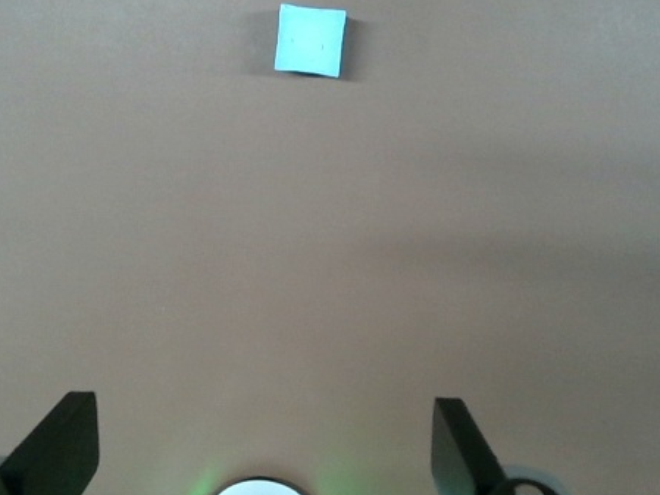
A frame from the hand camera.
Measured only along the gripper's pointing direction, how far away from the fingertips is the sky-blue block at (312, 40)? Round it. 38 cm ahead.
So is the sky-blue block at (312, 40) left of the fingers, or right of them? Right, I think.
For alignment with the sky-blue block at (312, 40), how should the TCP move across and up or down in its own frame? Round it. Move the gripper 2 cm to the right and 19 cm up.
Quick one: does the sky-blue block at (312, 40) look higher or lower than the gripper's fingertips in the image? The sky-blue block at (312, 40) is higher in the image.
